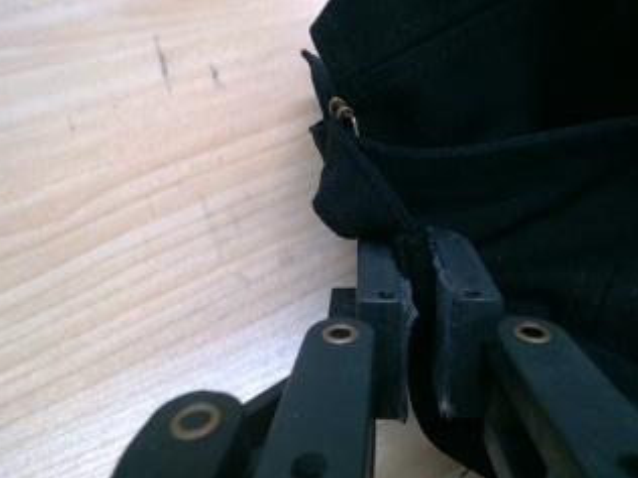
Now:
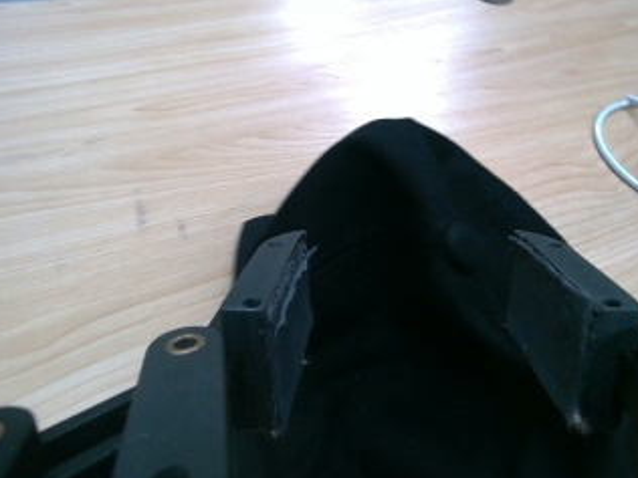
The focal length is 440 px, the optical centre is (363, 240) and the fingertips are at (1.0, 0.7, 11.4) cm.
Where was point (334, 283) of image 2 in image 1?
[434, 84]
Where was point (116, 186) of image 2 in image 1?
[130, 34]
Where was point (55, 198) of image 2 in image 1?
[60, 52]
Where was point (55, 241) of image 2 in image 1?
[65, 99]
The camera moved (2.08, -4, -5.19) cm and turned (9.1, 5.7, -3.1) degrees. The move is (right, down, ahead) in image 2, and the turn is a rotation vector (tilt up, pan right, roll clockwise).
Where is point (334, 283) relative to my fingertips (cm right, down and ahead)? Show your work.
Same point in image 1: (434, 84)
Lens distortion: small
With the camera's turn undone = (434, 84) rotated by (-9.1, -5.7, 3.1) degrees = (394, 163)
Parallax in y = 163 - 283 = -120 px
Pixels from centre = 163 - 240 = -77 px
Depth = (focal length · move down - pixels from centre · move ahead) / parallax = (440 · (-4) - (-77) · (-5.19)) / (-120) = (-1760 - 399.63) / (-120) = -2159.63 / (-120) = 18.0 cm
Right of the camera = (x - centre x) · depth / focal length = (334 - 363) · 18.0 / 440 = -1.2 cm
Down from the camera = (y - centre y) · depth / focal length = (283 - 240) · 18.0 / 440 = 1.8 cm
Offset = (right, down, depth) - fingertips = (-1.2, 1.8, 18.0) - (1.0, 0.7, 11.4) = (-2.2, 1.1, 6.6) cm
Between the fingers? no
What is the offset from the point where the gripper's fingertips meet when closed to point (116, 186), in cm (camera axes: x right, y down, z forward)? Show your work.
Same point in image 1: (130, 34)
Lens distortion: small
With the camera's turn undone = (130, 34) rotated by (-9.1, -5.7, 3.1) degrees = (98, 92)
Parallax in y = 92 - 186 = -94 px
Pixels from centre = 92 - 240 = -148 px
Depth = (focal length · move down - pixels from centre · move ahead) / parallax = (440 · (-4) - (-148) · (-5.19)) / (-94) = (-1760 - 768.12) / (-94) = -2528.12 / (-94) = 26.9 cm
Right of the camera ≈ -15.3 cm
Down from the camera ≈ -3.3 cm
Offset = (right, down, depth) - fingertips = (-15.3, -3.3, 26.9) - (1.0, 0.7, 11.4) = (-16.3, -4.0, 15.5) cm
Between the fingers? no
